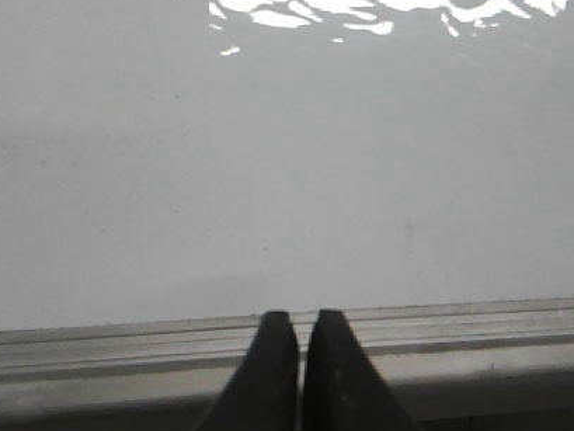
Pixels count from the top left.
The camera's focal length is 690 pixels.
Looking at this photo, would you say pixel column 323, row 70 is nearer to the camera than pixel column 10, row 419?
no
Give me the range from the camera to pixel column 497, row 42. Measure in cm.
It's roughly 18.7 centimetres from the lens.
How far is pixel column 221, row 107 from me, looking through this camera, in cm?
17.4 centimetres from the camera.
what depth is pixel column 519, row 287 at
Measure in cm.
17.9 centimetres or so.
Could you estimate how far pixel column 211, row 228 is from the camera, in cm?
17.0 centimetres from the camera.
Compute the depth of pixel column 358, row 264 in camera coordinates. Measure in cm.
Estimated at 17.4 centimetres.
